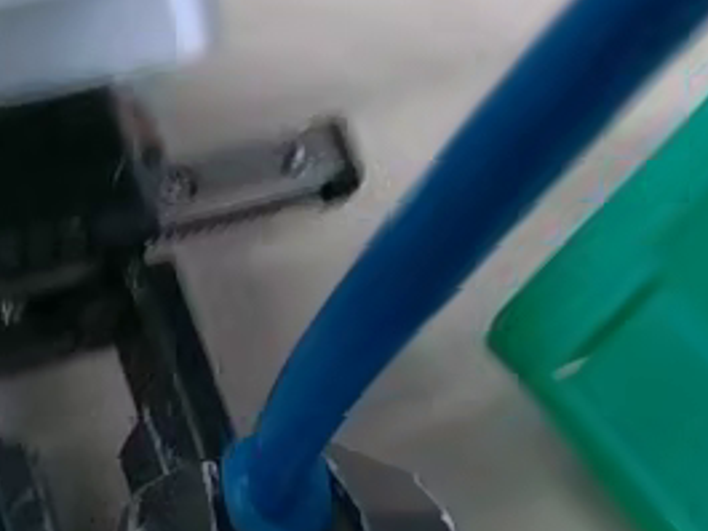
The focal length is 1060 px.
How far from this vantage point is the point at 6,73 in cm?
11.8

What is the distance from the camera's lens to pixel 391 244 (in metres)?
0.066

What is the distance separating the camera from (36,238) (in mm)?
142

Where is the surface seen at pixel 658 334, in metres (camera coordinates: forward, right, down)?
(0.169, 0.045, 0.011)

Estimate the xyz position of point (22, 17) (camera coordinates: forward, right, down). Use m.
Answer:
(0.115, -0.036, -0.028)

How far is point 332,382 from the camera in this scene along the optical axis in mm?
72

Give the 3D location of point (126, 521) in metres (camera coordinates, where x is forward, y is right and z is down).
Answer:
(0.078, -0.017, 0.020)

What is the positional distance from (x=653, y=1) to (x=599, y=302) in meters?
0.115

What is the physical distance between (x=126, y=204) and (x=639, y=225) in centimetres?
7.4

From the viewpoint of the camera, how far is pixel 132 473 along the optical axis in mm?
170

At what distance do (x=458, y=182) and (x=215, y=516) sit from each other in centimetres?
3.3

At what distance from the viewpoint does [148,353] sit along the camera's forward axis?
0.164 meters

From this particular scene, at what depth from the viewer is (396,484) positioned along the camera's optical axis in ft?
0.283

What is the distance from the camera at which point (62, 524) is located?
0.566ft

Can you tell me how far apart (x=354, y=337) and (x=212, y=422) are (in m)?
0.096

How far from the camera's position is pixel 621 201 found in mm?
165
